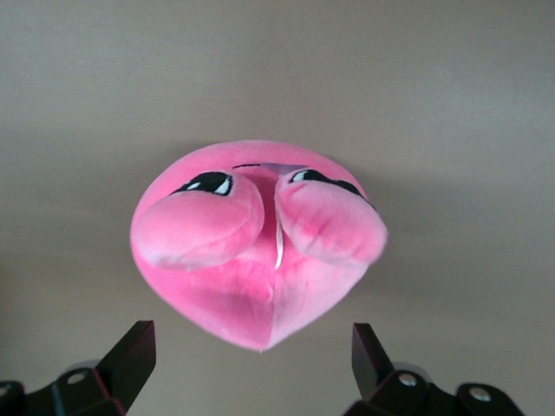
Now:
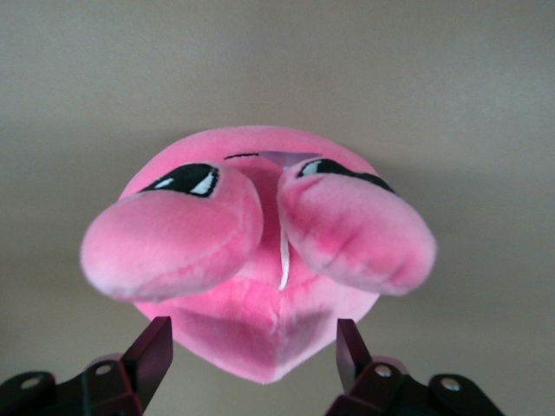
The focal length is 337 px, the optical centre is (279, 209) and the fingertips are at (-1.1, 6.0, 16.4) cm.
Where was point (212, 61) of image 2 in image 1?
[219, 83]
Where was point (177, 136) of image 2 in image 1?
[188, 147]
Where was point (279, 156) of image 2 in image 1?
[276, 167]
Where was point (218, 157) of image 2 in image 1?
[228, 166]
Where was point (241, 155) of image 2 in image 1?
[246, 165]
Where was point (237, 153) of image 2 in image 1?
[242, 164]
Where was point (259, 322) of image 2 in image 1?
[259, 294]
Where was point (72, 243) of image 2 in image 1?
[90, 239]
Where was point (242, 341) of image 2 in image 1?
[245, 312]
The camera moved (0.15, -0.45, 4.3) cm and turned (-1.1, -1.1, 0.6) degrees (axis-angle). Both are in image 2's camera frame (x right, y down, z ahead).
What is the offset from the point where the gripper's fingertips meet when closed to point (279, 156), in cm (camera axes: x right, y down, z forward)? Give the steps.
Match in image 1: (276, 167)
Lens distortion: small
With the camera's turn undone = (276, 167) rotated by (1.1, 1.1, -0.6) degrees = (282, 160)
Shift in y = 160 - 156 = 4 px, too small to triangulate
Depth: about 15.0 cm
Right of the camera = (x - centre x) * depth / focal length = (279 - 279) * 15.0 / 337 = 0.0 cm
Down from the camera = (y - centre y) * depth / focal length = (156 - 209) * 15.0 / 337 = -2.4 cm
Offset = (right, down, depth) - fingertips = (0.0, -2.4, 15.0) - (-1.1, 6.0, 16.4) = (1.1, -8.4, -1.4) cm
Between the fingers? no
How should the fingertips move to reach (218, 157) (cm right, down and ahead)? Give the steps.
Match in image 1: (228, 166)
Lens distortion: small
With the camera's turn undone = (228, 166) rotated by (1.1, 1.1, -0.6) degrees = (234, 160)
Shift in x = 234 - 218 = 16 px
Pixels from centre = 234 - 279 = -45 px
Depth = (focal length * move right - pixels from centre * move ahead) / shift = (337 * 0.15 - (-45) * 4.3) / 16 = (50.55 - (-193.5)) / 16 = 244.05 / 16 = 15.3 cm
Right of the camera = (x - centre x) * depth / focal length = (218 - 279) * 15.3 / 337 = -2.8 cm
Down from the camera = (y - centre y) * depth / focal length = (157 - 209) * 15.3 / 337 = -2.4 cm
Offset = (right, down, depth) - fingertips = (-2.8, -2.4, 15.3) - (-1.1, 6.0, 16.4) = (-1.7, -8.4, -1.1) cm
Between the fingers? no
